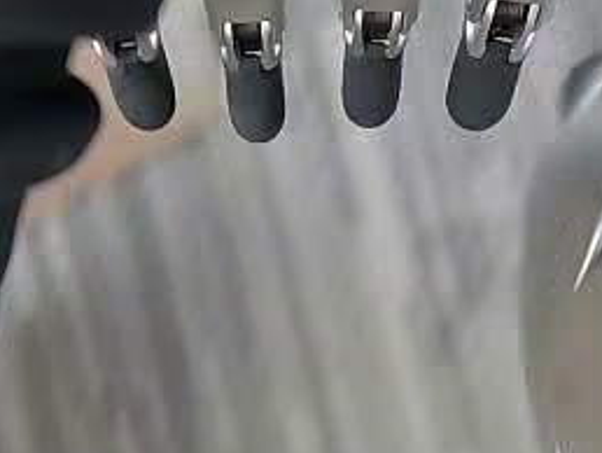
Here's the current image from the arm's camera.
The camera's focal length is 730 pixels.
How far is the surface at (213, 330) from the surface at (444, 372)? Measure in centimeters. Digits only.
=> 21.5
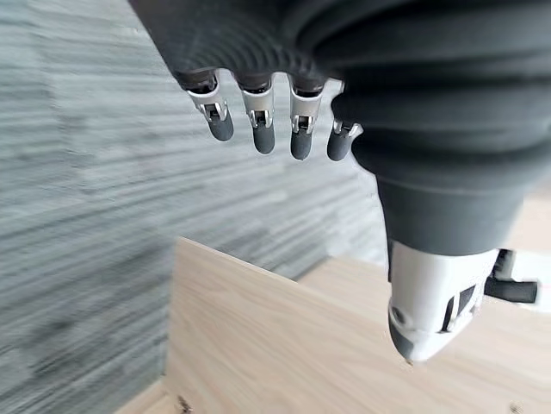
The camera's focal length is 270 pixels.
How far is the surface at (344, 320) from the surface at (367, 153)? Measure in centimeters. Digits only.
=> 33.8
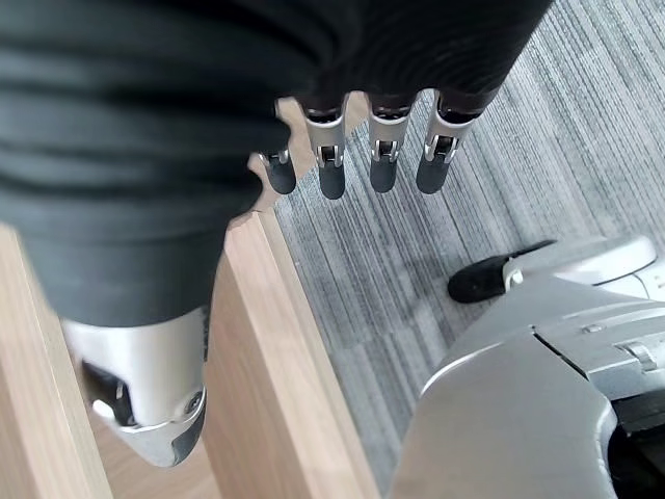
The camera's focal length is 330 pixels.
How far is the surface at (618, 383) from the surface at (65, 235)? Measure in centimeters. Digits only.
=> 12.3
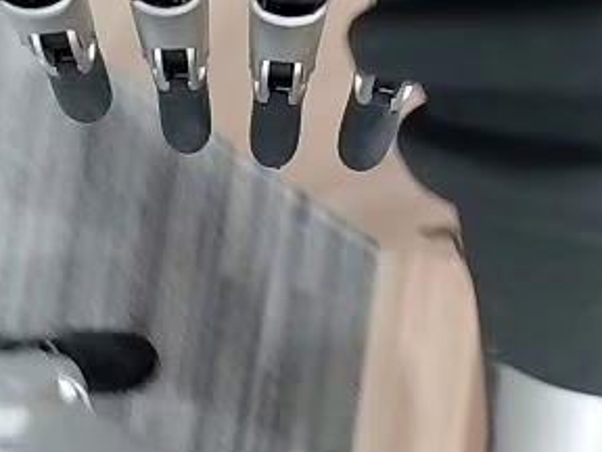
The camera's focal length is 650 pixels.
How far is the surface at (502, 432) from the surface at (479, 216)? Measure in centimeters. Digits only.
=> 3.0
